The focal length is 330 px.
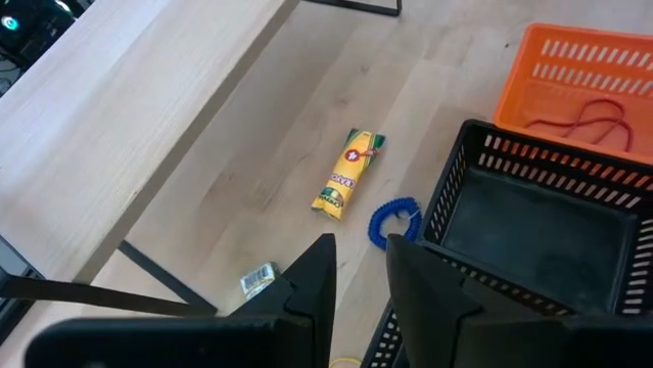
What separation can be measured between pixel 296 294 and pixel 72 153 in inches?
9.23

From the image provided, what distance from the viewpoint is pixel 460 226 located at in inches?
11.12

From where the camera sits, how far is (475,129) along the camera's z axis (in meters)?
0.262

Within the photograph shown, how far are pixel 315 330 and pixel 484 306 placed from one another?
0.104 ft

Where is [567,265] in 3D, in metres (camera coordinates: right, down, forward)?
(0.185, 0.062, 0.250)

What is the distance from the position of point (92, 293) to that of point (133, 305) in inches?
1.32

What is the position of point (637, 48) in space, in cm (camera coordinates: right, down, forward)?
(25.2, -11.0, 26.6)

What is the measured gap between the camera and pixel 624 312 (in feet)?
0.733

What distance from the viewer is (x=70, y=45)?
0.286 metres

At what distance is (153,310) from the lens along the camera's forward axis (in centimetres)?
23.3

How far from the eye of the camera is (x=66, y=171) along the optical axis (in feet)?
0.716

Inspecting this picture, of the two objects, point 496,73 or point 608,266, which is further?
point 496,73

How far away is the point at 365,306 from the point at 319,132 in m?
0.186

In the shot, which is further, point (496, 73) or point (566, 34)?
point (496, 73)

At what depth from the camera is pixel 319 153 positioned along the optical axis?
352 mm

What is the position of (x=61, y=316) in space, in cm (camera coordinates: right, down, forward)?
(-28.0, 14.0, 34.6)

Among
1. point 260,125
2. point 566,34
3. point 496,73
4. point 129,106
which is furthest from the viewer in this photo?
point 260,125

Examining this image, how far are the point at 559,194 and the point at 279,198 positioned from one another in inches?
9.91

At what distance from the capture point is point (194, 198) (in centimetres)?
36.8

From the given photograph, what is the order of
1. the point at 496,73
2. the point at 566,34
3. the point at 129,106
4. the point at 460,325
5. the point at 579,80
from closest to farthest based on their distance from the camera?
the point at 460,325 < the point at 129,106 < the point at 566,34 < the point at 579,80 < the point at 496,73

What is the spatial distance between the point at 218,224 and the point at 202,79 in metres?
0.169

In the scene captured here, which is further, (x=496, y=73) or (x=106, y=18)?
(x=496, y=73)

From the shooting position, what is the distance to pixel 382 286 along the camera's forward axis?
11.00 inches
